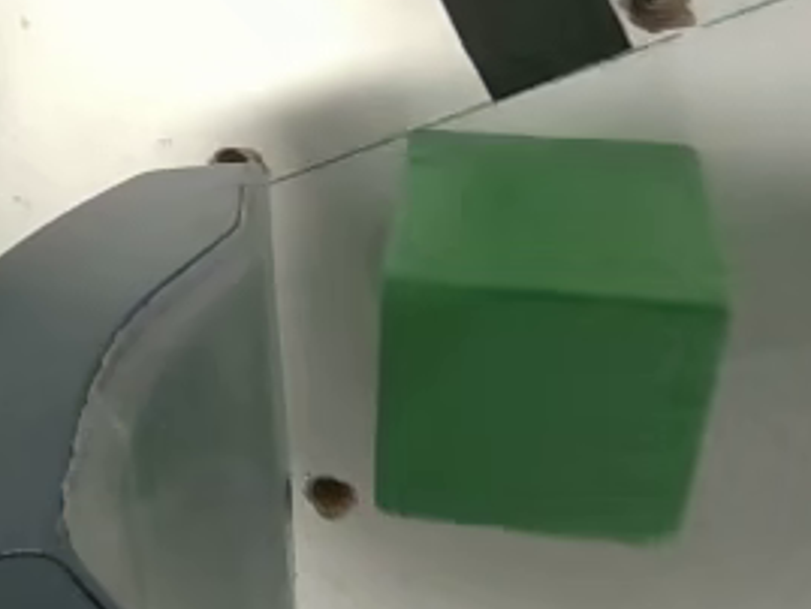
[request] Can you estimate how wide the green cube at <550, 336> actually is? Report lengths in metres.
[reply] It measures about 0.040 m.
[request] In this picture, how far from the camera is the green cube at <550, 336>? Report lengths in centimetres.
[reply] It's about 13.8 cm away.
